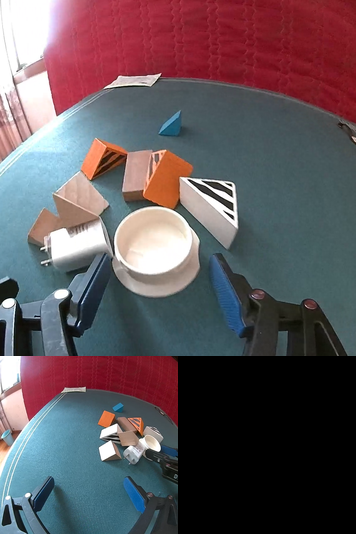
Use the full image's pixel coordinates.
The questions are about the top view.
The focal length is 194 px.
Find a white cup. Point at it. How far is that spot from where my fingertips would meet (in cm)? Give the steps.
Where the fingertips would meet: at (160, 258), depth ≈ 12.9 cm
White cup: at (154, 243), depth ≈ 12.8 cm
Ahead = object depth - fingertip depth = 12.8 - 12.9 = -0.1 cm
Right of the fingertips ≈ -0.4 cm
Down from the fingertips ≈ -1.1 cm
Straight-line distance = √(ahead² + right² + down²) = √((-0.1)² + (-0.4)² + (-1.1)²) = 1.2 cm
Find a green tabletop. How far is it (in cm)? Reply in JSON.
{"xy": [298, 180], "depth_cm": 17.1}
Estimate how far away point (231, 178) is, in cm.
18.1
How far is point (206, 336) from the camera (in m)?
0.095
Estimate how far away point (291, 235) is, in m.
0.132
